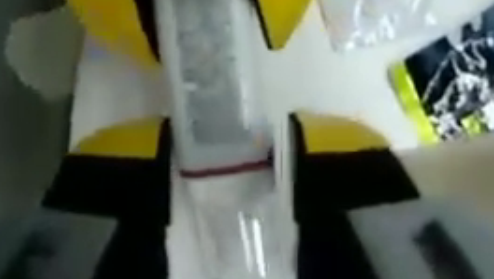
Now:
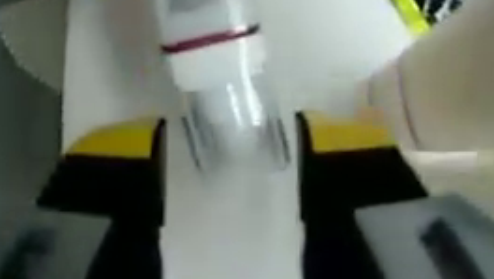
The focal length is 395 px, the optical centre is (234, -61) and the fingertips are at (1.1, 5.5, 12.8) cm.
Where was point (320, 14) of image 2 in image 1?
[325, 98]
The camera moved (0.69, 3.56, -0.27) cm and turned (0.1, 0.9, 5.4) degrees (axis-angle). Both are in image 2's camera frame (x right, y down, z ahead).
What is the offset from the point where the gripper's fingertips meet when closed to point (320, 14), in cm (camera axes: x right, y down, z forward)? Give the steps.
In image 1: (325, 98)
Lens distortion: too large to triangulate
Depth ≈ 17.0 cm
Right of the camera = (x - centre x) * depth / focal length = (320 - 234) * 17.0 / 395 = 3.7 cm
Down from the camera = (y - centre y) * depth / focal length = (14 - (-61)) * 17.0 / 395 = 3.2 cm
From the fingertips = (right, down, depth) - fingertips = (3.7, 3.2, 17.0) - (1.1, 5.5, 12.8) = (2.6, -2.3, 4.2) cm
If I closed now, would that point be between the fingertips? no
